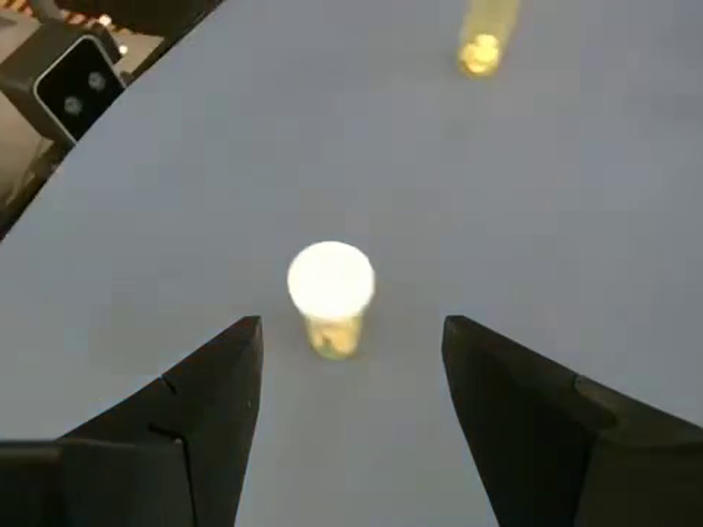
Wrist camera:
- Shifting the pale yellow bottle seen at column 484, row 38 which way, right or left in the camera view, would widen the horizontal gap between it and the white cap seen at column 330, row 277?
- Right
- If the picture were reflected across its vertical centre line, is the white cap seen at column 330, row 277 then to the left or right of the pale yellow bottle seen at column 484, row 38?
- Right
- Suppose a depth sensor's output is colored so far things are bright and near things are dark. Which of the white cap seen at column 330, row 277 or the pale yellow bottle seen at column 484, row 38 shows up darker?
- The white cap
